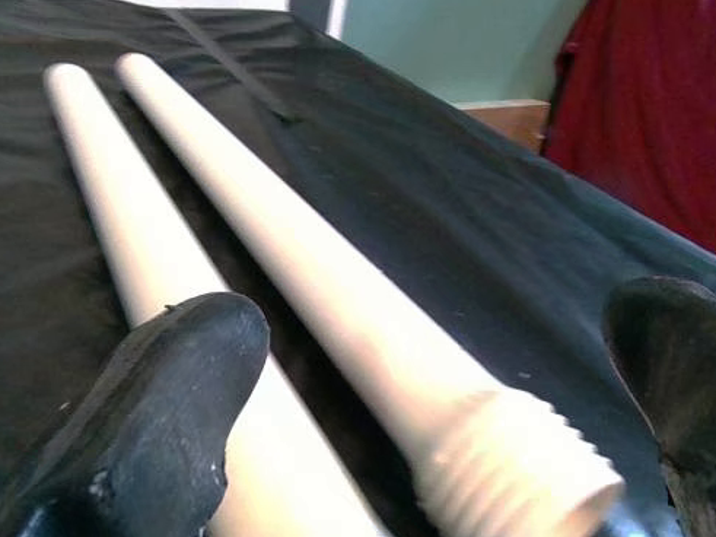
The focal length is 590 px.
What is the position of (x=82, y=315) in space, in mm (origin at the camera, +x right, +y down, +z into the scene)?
(-100, 17, 219)

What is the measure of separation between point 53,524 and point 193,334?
0.029m

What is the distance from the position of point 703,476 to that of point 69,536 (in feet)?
0.232

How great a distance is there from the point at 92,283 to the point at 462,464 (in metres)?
0.162

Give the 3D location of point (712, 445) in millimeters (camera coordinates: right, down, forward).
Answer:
(43, 21, 69)

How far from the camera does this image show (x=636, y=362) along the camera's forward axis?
8.9cm

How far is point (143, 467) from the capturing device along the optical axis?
6.4cm

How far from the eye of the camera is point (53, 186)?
29.1cm

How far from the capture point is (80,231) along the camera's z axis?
10.29 inches

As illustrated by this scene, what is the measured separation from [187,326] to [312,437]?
8.0 centimetres

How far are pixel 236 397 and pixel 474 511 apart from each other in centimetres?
7.4

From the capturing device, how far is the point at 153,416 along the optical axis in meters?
0.066

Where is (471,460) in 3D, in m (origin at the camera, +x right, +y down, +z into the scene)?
(0.028, 0.047, 0.143)

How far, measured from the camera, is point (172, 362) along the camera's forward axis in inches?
2.88

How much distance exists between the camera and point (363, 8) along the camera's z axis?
79.4 cm

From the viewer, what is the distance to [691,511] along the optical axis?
2.92 inches

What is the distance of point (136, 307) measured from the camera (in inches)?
7.94
